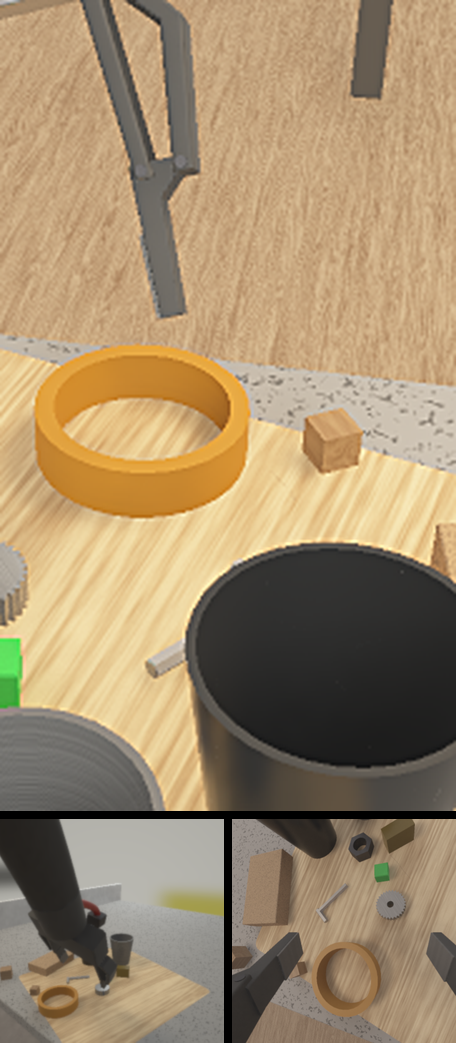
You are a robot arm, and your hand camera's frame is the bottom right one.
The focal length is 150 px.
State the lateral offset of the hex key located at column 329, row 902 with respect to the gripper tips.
5.4 centimeters to the left

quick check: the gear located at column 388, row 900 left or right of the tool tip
right

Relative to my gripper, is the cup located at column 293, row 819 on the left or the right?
left

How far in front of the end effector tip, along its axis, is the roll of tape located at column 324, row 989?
about 3.9 centimeters

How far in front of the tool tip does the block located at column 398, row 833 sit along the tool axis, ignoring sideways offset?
about 11.2 centimeters

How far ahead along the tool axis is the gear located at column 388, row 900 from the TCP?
about 8.1 centimeters

